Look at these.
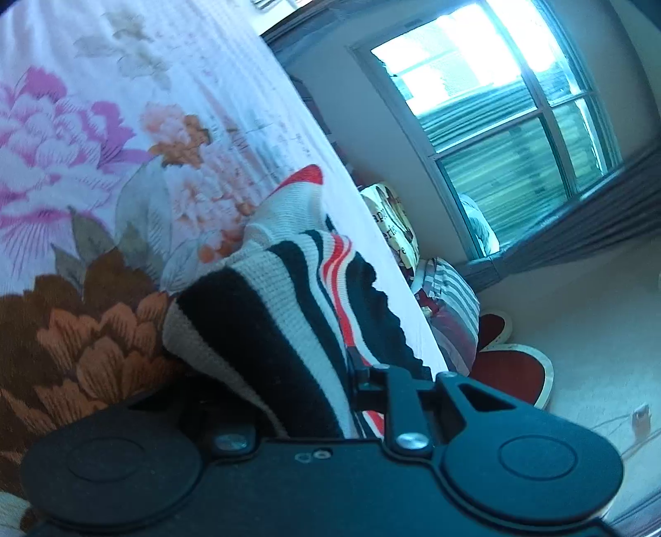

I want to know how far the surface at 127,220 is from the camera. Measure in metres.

0.12 m.

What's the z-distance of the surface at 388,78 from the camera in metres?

1.52 m.

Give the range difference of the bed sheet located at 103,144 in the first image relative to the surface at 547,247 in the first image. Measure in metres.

-1.56 m.

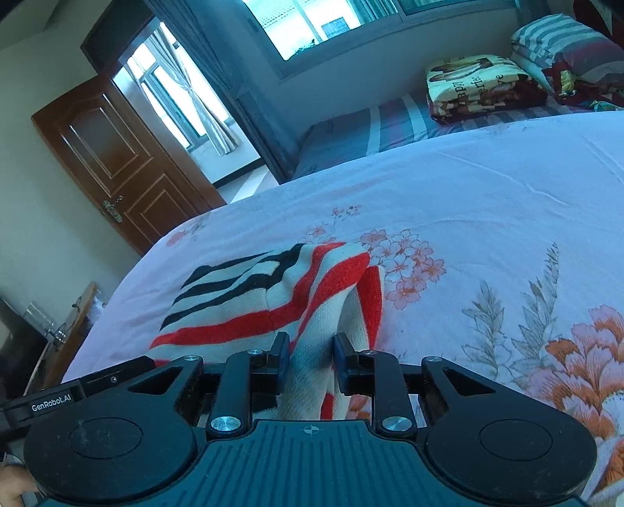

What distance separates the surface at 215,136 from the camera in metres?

3.35 m.

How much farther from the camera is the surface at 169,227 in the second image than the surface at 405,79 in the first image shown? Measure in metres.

0.41 m.

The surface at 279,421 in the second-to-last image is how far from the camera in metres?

0.08 m.

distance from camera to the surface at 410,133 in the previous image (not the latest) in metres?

1.66 m.

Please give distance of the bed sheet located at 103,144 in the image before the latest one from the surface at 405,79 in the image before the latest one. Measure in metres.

2.11 m.

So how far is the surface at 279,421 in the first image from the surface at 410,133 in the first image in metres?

1.92 m.

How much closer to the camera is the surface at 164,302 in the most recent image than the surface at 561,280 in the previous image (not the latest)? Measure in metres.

1.36 m.

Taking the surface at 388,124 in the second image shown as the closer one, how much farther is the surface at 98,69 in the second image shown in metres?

0.27 m.

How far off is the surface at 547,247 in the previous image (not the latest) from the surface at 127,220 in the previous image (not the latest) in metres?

2.26 m.

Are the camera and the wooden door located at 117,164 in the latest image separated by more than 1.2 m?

Yes.

